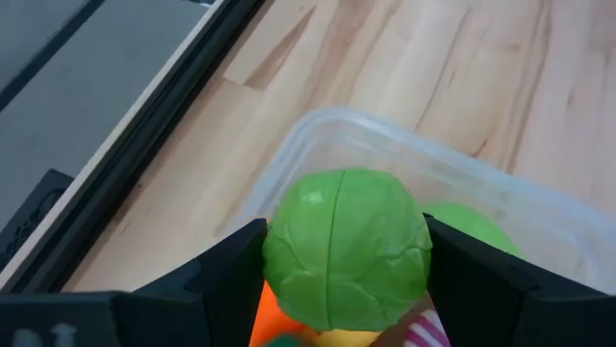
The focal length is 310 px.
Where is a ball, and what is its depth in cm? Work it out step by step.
Position in the image: (288, 240)
Edge pixels: (263, 250), (430, 250)
Span in pixels = 430 - 263 = 167 px
Physical span ≈ 4.7 cm
Depth = focal length · physical span / span in pixels = 310 · 4.7 / 167 = 8.7 cm
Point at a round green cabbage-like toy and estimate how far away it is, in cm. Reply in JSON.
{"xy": [347, 248], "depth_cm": 7.9}
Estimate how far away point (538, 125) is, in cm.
23.2
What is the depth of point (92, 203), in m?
0.211
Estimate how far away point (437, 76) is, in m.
0.253
